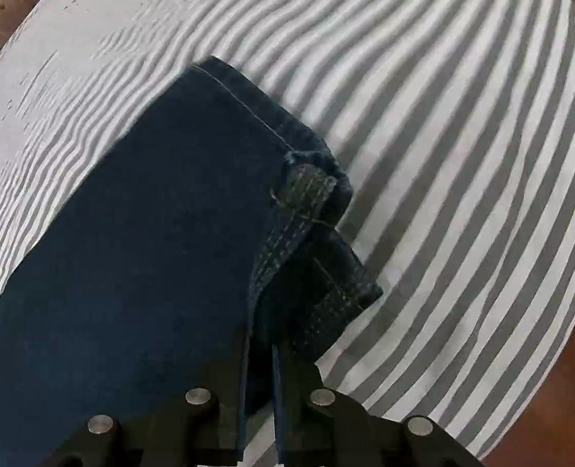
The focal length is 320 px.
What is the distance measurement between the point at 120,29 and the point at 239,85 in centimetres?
25.3

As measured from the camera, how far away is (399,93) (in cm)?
16.3

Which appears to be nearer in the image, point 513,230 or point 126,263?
point 513,230

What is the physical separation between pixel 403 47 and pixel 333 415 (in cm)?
20.5

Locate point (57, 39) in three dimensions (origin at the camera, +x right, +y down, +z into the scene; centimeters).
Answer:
(-42.2, -38.5, 39.6)

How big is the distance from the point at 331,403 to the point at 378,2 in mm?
256

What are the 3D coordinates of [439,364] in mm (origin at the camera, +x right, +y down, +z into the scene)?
(70, 57, 122)

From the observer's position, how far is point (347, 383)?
0.131 meters

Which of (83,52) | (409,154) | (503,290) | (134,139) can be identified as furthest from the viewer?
(83,52)

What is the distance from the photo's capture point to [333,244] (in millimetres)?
132

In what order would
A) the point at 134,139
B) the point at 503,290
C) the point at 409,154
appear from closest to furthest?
the point at 503,290 → the point at 409,154 → the point at 134,139

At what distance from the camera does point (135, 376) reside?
0.509 ft

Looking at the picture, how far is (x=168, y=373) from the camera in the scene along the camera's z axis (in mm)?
151

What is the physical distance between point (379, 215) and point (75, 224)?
0.695 ft

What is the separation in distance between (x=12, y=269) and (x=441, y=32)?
42.4 cm

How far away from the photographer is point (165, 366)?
0.499 feet

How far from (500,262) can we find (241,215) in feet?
0.434

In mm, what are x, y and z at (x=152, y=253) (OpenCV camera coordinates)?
(-79, 11, 173)

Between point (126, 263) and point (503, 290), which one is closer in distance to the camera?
point (503, 290)

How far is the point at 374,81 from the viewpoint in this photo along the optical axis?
169 millimetres

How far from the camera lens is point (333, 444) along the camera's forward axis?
6.0 cm

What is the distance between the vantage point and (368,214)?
0.150m

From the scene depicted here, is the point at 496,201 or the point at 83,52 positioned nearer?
the point at 496,201
